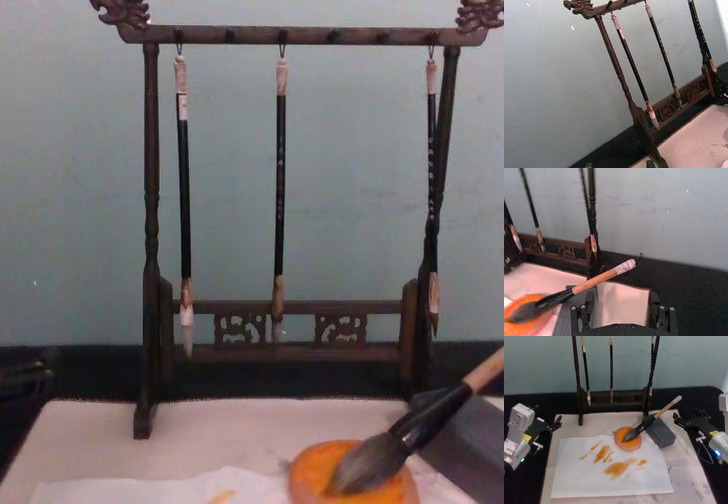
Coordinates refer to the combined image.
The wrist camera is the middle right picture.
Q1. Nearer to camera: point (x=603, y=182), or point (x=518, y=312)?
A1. That would be point (x=518, y=312).

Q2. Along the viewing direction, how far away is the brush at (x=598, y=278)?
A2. Somewhere near 222 mm.

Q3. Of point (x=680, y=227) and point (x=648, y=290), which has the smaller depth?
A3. Should be point (x=648, y=290).

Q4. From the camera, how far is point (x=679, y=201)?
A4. Roughly 350 mm.

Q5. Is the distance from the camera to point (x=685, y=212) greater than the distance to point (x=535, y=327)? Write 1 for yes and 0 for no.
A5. 1

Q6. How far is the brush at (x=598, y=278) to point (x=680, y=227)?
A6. About 285 mm.

